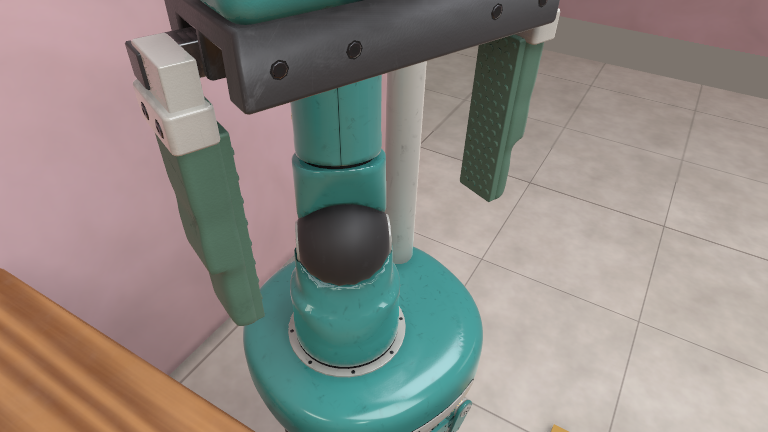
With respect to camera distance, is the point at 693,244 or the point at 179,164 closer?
the point at 179,164

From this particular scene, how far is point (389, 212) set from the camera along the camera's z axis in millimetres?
812

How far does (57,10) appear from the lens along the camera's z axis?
38.84 inches

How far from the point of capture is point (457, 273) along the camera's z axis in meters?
2.01

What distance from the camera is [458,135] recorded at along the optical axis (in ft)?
9.14

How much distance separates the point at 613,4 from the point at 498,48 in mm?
4432

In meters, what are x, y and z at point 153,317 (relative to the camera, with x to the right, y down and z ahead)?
(-0.665, 0.293, 1.498)

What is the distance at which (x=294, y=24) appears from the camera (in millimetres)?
115

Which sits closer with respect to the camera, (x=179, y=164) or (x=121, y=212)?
(x=179, y=164)

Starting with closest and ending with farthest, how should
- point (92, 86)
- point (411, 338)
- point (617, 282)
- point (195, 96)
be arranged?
point (195, 96) → point (411, 338) → point (92, 86) → point (617, 282)

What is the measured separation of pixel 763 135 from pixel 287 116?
264.7cm

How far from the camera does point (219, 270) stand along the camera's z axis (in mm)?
157

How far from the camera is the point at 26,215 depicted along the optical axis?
1.07m

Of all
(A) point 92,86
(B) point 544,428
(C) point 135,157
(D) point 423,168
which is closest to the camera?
(A) point 92,86

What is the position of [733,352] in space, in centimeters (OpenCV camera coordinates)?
(118.0, 46.1, 175.4)

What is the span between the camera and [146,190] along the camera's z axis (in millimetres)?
1318

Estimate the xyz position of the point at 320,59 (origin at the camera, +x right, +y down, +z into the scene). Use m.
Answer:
(-0.015, -0.037, 0.124)

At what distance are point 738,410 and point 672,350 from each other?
0.799ft

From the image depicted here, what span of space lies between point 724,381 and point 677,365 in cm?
13.9

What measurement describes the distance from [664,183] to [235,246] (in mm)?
2717

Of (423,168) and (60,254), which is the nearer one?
(60,254)

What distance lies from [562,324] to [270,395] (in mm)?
1373

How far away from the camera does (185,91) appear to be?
0.400 ft
